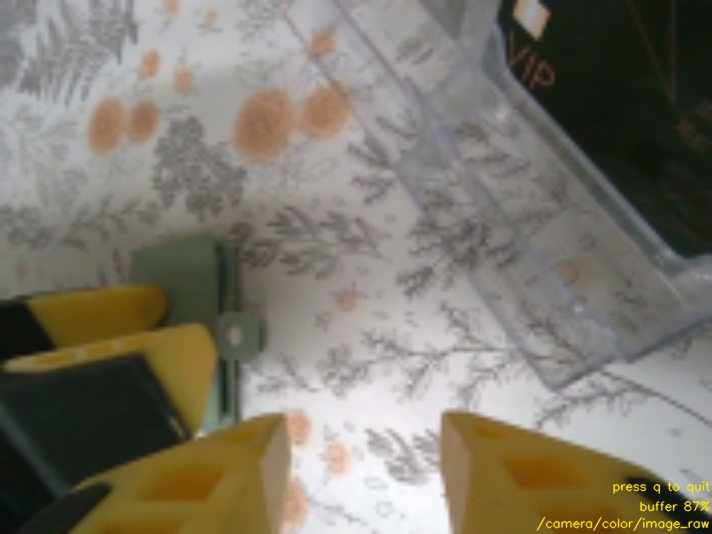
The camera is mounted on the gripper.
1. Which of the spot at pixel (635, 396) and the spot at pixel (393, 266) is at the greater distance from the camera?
the spot at pixel (393, 266)
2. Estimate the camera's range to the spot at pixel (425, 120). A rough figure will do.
8 inches
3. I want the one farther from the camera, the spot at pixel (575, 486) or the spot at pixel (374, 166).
the spot at pixel (374, 166)
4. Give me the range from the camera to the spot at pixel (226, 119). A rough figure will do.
10 inches
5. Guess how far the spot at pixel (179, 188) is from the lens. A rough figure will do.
11 inches
